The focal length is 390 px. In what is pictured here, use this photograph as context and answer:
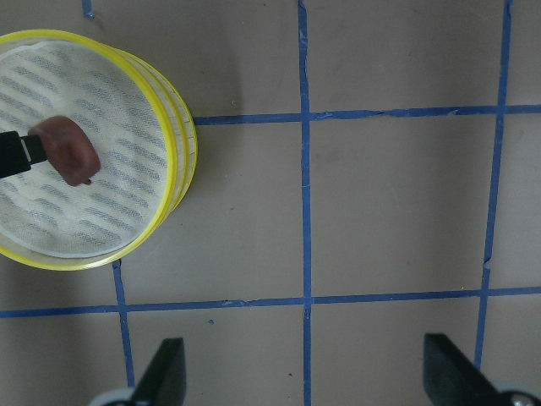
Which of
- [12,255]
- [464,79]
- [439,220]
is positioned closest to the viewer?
[12,255]

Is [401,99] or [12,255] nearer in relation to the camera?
[12,255]

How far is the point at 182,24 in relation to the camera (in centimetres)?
44.4

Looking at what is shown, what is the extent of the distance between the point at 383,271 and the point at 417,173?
13.3cm

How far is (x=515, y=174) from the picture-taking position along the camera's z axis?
485 millimetres

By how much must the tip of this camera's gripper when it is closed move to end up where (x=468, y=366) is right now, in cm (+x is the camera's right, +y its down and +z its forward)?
(4.8, -0.8, -4.1)

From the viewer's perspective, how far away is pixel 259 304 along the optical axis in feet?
1.703

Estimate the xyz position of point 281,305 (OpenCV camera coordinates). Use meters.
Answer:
(0.013, 0.136, 0.520)

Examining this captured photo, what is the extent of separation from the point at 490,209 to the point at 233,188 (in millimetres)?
324

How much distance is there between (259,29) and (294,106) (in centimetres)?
9.5

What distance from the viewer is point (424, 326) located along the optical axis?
529 millimetres

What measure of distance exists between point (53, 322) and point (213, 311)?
21.3cm

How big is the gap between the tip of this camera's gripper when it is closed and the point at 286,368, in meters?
0.415

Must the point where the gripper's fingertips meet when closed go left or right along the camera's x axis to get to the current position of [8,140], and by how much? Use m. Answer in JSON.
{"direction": "left", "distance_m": 0.208}

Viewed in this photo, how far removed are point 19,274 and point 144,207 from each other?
0.784 feet

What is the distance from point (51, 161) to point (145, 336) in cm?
28.1

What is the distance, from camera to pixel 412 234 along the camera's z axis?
50.1 cm

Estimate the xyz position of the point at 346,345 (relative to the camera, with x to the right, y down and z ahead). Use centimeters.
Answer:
(10.0, 19.3, 53.4)

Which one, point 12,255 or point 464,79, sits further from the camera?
point 464,79

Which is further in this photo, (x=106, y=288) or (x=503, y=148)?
(x=106, y=288)

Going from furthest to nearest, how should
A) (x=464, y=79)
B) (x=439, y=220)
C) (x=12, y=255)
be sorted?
(x=439, y=220)
(x=464, y=79)
(x=12, y=255)

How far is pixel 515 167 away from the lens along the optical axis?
1.586ft

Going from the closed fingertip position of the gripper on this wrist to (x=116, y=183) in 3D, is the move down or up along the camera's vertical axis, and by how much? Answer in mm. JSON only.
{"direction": "up", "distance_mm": 77}

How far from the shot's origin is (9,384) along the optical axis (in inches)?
21.23

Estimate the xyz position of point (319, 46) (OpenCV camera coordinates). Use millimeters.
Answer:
(55, -180, 450)

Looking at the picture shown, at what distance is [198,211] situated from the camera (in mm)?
491

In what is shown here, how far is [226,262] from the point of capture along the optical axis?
506 mm
